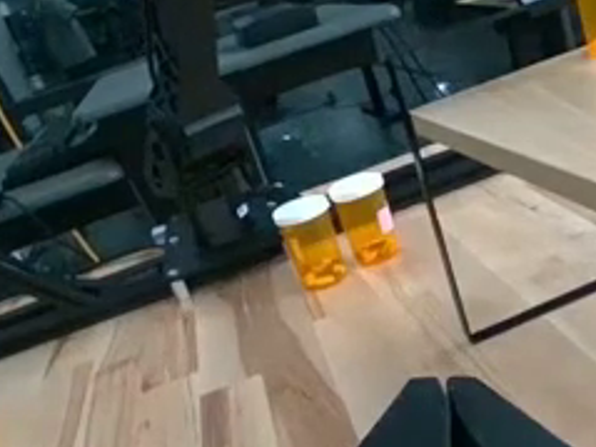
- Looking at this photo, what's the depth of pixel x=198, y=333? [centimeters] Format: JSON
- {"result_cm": 65.0}
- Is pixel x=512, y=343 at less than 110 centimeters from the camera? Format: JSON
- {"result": true}
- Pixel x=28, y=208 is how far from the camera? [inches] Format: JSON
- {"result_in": 43.3}
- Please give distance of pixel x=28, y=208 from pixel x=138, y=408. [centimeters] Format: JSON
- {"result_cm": 60.8}
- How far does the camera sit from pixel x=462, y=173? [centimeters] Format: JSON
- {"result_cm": 77.7}
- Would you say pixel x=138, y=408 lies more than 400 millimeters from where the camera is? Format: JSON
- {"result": true}
